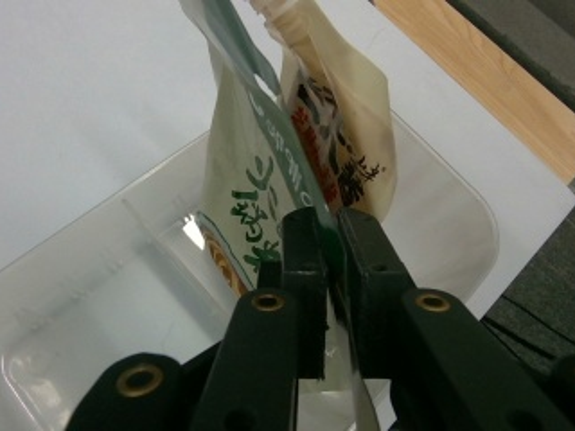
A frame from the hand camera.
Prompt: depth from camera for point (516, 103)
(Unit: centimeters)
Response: 34.2 centimeters.

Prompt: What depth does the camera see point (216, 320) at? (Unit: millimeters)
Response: 229 millimeters.

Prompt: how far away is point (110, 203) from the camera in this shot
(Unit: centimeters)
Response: 24.2 centimeters.

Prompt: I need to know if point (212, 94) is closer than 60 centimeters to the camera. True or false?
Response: True.

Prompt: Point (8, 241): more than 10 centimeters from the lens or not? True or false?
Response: True.

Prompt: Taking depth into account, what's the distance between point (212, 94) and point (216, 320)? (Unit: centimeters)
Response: 15.8 centimeters.

